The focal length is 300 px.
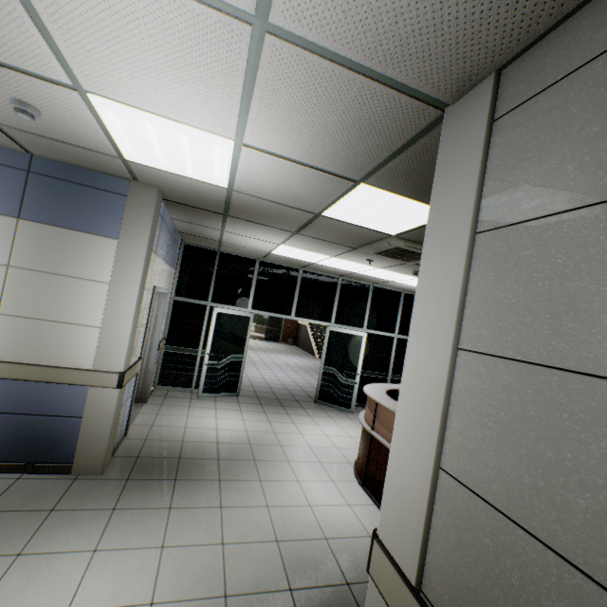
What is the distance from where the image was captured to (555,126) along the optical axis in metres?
1.03

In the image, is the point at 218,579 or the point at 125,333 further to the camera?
the point at 125,333

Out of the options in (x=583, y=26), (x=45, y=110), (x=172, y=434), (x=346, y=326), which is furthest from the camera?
(x=346, y=326)

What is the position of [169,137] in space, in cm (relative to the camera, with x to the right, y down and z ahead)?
(-102, -127, 231)

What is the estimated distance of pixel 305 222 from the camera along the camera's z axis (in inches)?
151

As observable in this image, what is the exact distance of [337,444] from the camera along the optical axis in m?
5.34

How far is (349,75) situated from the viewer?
1440mm

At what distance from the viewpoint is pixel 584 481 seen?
79cm

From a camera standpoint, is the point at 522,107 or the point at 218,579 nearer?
the point at 522,107

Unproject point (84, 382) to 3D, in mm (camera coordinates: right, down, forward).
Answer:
(-2366, 857, 3285)

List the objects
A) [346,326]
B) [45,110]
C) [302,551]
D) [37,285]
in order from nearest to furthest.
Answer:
[45,110] < [302,551] < [37,285] < [346,326]

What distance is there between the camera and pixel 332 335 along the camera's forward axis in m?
7.70

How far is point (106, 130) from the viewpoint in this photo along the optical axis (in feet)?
7.88

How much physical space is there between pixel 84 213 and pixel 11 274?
94 centimetres

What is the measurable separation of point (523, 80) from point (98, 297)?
12.8 feet

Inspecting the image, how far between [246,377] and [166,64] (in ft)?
27.2

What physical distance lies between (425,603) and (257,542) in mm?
2158

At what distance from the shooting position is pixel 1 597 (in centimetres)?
196

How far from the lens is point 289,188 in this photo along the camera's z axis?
9.40 feet

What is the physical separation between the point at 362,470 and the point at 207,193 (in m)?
4.07

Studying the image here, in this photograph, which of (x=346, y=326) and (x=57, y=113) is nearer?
(x=57, y=113)

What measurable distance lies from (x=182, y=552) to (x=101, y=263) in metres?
2.93

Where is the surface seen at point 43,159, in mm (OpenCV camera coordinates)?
(-2738, -1511, 3191)
